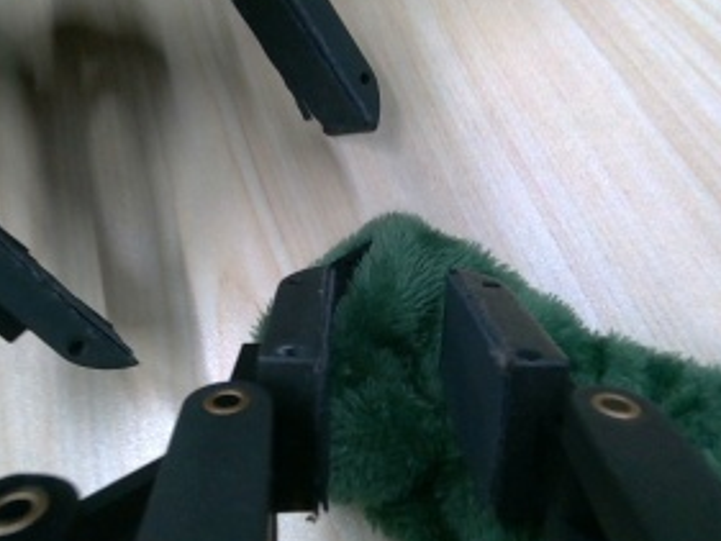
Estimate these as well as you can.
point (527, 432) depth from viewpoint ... 7.1 cm
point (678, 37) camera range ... 16.2 cm
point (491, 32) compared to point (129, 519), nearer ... point (129, 519)
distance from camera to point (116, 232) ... 14.8 cm
